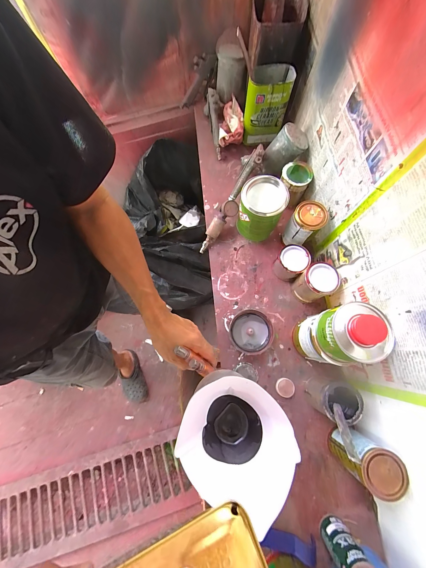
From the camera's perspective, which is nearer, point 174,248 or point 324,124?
point 324,124

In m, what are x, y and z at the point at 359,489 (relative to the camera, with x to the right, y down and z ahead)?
(0.309, 0.431, 0.473)

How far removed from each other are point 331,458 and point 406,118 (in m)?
0.634

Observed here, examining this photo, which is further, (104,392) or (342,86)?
(104,392)

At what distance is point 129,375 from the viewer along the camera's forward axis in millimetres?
1112

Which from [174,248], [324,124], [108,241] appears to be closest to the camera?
[108,241]

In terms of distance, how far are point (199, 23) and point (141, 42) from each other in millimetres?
165

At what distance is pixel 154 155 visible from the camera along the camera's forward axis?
0.820m

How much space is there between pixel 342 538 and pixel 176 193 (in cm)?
115.5

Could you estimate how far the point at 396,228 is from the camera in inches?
13.54

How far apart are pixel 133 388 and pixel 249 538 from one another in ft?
3.606

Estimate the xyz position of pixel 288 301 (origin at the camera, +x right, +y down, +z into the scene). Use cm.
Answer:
(19.8, 4.5, 58.6)

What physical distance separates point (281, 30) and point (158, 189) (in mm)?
643

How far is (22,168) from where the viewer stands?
0.654ft

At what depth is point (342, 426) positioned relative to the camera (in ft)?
1.311

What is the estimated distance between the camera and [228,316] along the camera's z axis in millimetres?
575

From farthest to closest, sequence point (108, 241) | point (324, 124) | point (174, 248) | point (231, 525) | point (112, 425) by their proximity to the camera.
1. point (112, 425)
2. point (174, 248)
3. point (324, 124)
4. point (108, 241)
5. point (231, 525)

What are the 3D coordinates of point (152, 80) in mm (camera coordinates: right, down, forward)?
(-193, -646, 715)

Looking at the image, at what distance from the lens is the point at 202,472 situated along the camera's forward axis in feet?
0.780

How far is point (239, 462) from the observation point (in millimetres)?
250

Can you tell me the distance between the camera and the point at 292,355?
0.547m

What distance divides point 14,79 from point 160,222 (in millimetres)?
851

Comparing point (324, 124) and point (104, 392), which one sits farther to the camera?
point (104, 392)
